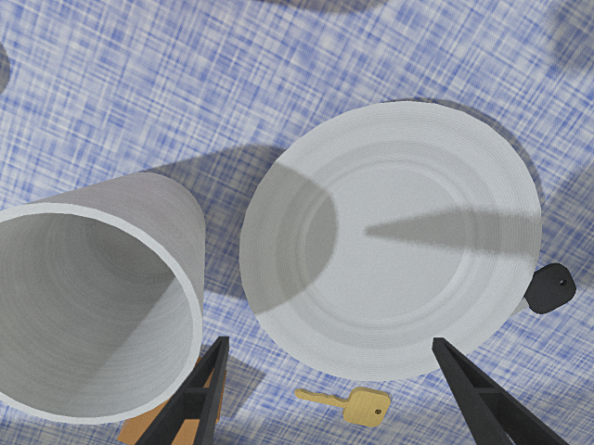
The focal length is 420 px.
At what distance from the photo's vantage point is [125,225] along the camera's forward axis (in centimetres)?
12.2

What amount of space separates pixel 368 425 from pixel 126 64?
0.796 feet

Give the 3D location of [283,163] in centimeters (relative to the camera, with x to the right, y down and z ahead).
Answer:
(-0.6, -2.7, 19.1)

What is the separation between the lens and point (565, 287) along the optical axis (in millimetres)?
237

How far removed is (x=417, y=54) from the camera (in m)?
0.194

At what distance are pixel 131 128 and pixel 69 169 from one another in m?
0.037

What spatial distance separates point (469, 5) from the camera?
0.616 ft

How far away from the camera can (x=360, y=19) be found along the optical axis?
0.187m

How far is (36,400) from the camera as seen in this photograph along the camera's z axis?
14.5 centimetres

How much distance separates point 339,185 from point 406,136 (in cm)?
3.9

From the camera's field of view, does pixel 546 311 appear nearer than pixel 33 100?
No

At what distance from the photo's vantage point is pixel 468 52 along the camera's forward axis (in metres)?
0.195

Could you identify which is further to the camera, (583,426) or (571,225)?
(583,426)

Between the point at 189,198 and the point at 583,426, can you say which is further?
the point at 583,426

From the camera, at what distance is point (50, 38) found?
18.3cm

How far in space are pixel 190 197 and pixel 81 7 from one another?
92 mm

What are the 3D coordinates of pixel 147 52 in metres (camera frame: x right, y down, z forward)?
(-0.066, -0.075, 0.187)
